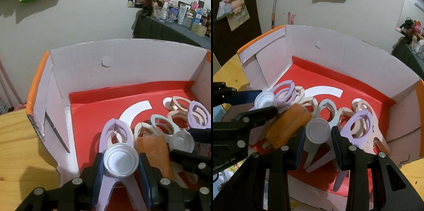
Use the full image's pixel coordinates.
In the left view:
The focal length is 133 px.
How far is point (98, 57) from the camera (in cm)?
16.4
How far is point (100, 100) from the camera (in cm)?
22.2
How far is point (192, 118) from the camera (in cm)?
16.3
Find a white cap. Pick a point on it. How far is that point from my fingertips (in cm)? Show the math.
Where the fingertips would meet: pixel (120, 157), depth ≈ 13.1 cm
White cap: pixel (121, 163), depth ≈ 11.8 cm
Ahead = object depth - fingertip depth = 11.8 - 13.1 = -1.3 cm
Right of the fingertips ≈ 0.1 cm
Down from the fingertips ≈ 0.2 cm
Total distance = √(ahead² + right² + down²) = √((-1.3)² + 0.1² + 0.2²) = 1.3 cm
